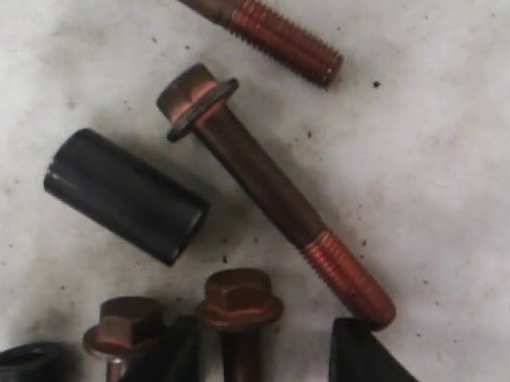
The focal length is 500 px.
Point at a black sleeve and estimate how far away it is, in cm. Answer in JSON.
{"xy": [125, 195], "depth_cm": 11.1}
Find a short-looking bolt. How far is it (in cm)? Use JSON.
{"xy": [125, 328], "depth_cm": 11.3}
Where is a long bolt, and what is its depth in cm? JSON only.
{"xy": [273, 195], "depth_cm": 11.5}
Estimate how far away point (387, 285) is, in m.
0.126
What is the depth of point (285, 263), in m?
0.126
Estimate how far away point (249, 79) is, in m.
0.122
